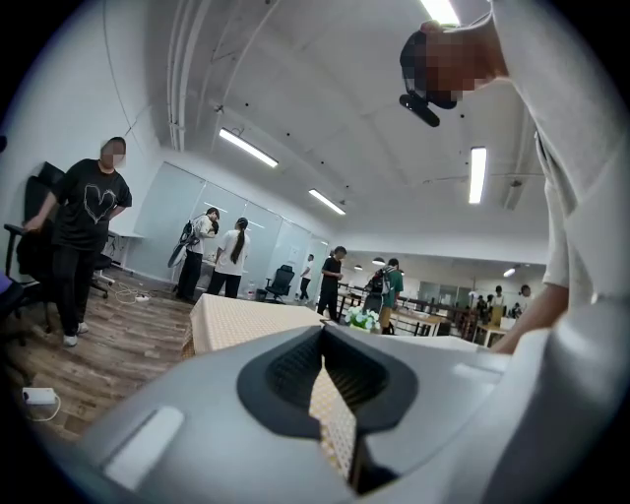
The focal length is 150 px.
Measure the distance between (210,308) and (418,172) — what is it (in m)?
4.041

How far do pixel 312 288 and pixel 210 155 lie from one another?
15.413ft

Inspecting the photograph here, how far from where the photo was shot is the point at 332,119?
84.29 inches

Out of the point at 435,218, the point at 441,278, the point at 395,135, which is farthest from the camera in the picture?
the point at 441,278

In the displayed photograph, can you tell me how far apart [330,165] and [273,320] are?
3.670 meters

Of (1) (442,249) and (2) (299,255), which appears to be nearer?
(1) (442,249)

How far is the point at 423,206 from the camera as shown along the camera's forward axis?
3.481 metres

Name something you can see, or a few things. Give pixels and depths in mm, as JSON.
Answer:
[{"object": "checked table", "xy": [246, 320], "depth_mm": 674}]

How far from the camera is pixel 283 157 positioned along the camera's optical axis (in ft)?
10.837

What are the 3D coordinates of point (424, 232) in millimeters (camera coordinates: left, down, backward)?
(-2730, -486, -3340)

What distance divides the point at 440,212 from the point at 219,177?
5466 mm

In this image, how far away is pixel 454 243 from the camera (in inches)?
109.84

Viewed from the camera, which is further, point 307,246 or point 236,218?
point 307,246

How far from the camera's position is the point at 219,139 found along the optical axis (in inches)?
101.62

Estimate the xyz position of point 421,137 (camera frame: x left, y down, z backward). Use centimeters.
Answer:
(-181.7, -201.9, -191.4)

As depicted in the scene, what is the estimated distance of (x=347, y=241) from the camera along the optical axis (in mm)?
4928

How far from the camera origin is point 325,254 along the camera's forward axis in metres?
5.169

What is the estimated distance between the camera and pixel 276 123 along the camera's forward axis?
2403 mm
